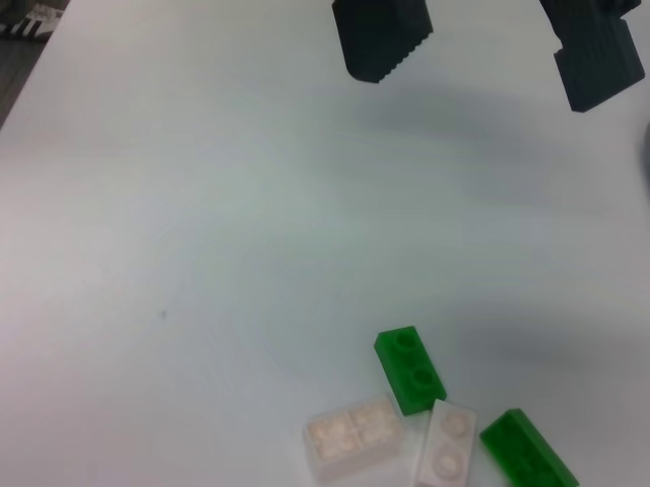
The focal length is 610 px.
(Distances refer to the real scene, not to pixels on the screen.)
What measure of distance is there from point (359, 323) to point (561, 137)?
6.85 inches

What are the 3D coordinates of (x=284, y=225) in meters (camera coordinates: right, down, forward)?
(-0.021, -0.010, 0.277)

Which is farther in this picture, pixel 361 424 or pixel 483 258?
pixel 483 258

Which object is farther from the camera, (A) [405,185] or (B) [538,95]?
(B) [538,95]

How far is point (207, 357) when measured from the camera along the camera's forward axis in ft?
0.755

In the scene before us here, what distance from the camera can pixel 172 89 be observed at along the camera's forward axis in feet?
1.079

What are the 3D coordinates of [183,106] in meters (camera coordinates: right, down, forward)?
(-0.077, -0.074, 0.322)

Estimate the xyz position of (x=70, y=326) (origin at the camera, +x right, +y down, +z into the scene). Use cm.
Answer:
(-9.8, 3.0, 23.3)

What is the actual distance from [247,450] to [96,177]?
148 millimetres

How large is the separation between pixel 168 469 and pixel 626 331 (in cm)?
19.0

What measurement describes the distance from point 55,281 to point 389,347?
0.438ft

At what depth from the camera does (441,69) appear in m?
0.371

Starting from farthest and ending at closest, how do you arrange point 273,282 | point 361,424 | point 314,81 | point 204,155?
point 314,81 > point 204,155 > point 273,282 > point 361,424

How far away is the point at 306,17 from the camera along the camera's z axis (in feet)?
1.277

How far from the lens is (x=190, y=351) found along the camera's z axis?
23.1 cm

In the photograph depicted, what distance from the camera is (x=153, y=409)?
21.5 cm

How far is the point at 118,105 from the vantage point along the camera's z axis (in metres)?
0.316

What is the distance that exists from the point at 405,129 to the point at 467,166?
0.040 metres

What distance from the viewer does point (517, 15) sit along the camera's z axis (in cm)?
42.3

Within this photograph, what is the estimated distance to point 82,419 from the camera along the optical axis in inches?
8.28

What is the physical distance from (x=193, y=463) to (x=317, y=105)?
0.202 m

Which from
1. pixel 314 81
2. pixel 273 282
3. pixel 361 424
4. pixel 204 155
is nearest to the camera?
pixel 361 424
